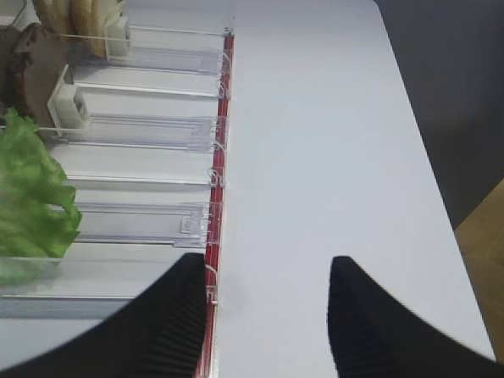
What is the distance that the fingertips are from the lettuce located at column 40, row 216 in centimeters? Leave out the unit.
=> 20.6
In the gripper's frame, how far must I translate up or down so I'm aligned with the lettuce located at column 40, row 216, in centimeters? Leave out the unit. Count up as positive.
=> -4.5
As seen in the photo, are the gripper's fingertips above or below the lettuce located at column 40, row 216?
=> below
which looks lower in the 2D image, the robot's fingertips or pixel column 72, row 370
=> pixel column 72, row 370
